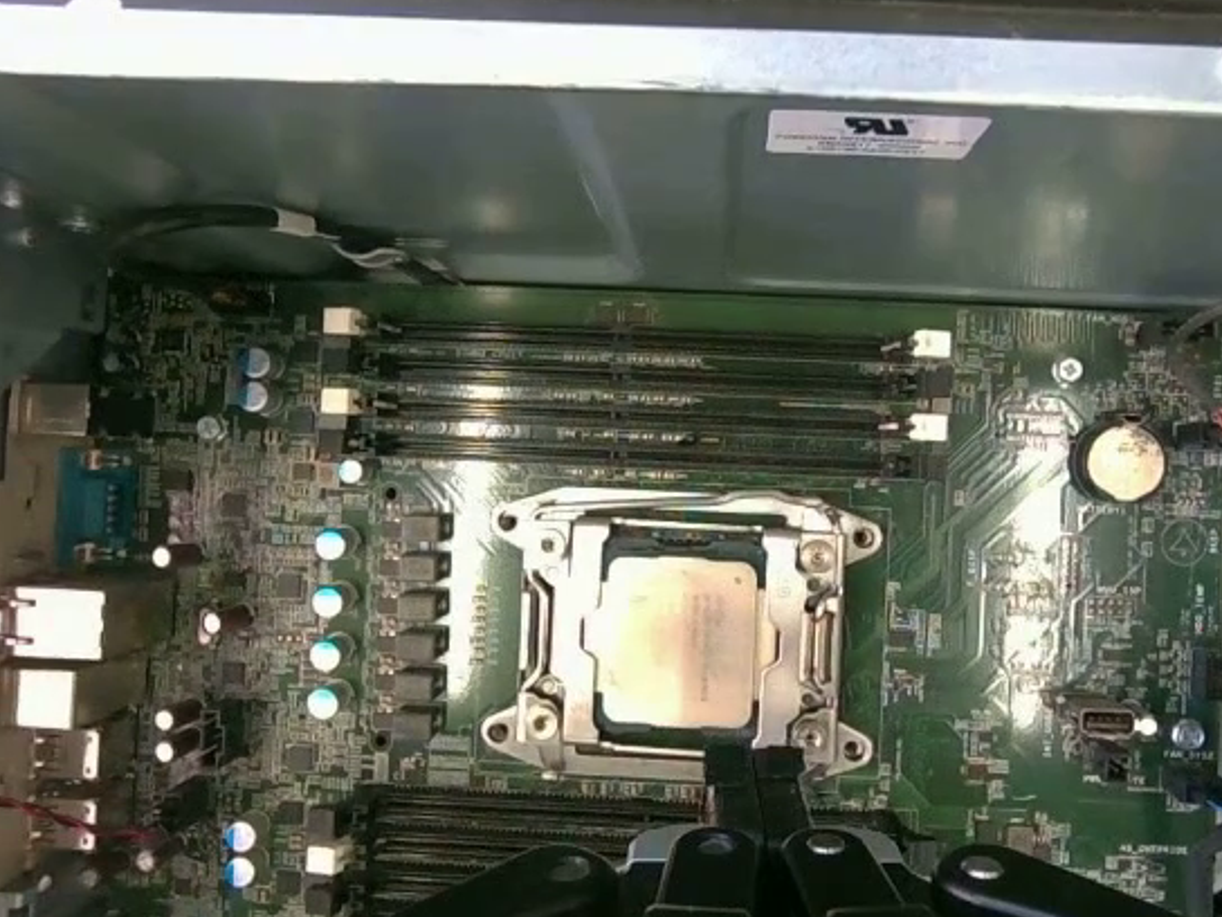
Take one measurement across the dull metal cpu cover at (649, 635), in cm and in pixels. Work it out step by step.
Real size ≈ 8.3 cm
Edge pixels: (523, 631), (842, 642)
Apparent size = √((842 − 523)² + (642 − 631)²) = 319 px
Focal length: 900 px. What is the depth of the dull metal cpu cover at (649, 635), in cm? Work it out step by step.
Depth = focal length × real size ÷ apparent size = 900 × 8.3 ÷ 319 = 23.4 cm
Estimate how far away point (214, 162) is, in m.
0.16
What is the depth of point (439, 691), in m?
0.23
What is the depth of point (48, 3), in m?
0.09
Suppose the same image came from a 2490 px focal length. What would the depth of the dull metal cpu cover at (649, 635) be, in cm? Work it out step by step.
Depth = focal length × real size ÷ apparent size = 2490 × 8.3 ÷ 319 = 64.8 cm
